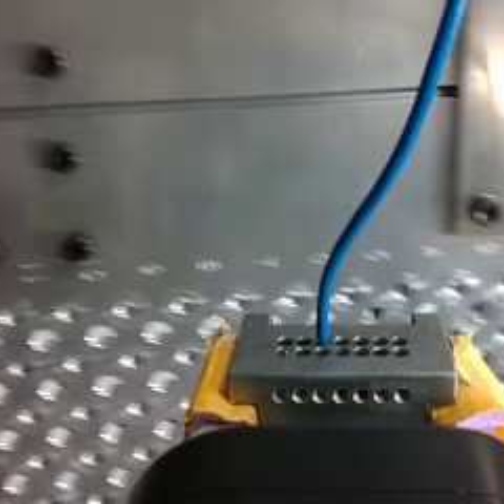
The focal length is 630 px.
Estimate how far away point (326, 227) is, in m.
0.222
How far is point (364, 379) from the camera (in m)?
0.111
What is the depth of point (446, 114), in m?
0.212
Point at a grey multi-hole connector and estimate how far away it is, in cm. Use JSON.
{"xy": [372, 381], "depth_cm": 11.1}
